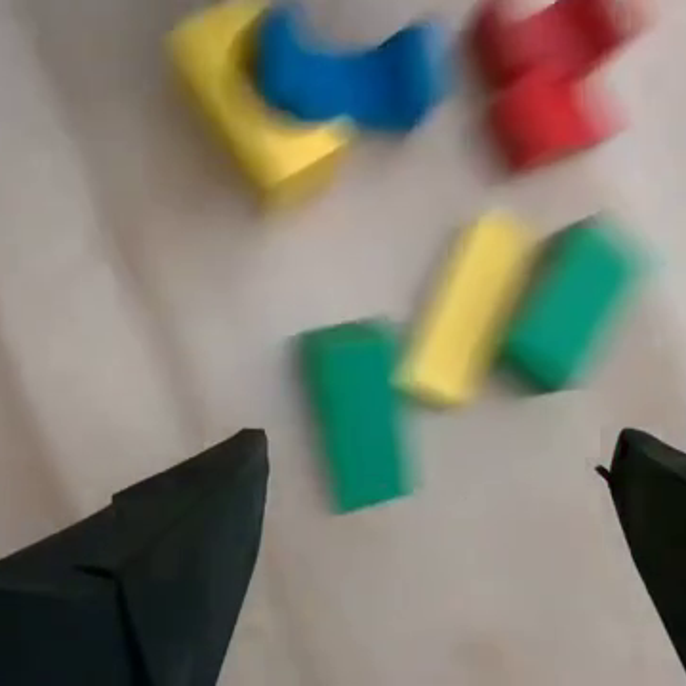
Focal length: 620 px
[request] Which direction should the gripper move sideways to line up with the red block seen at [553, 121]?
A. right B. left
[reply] A
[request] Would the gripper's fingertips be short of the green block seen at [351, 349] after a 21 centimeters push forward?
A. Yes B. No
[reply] B
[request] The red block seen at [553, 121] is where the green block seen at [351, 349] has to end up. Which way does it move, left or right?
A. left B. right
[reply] B
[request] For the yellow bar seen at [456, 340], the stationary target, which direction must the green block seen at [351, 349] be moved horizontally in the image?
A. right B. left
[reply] A
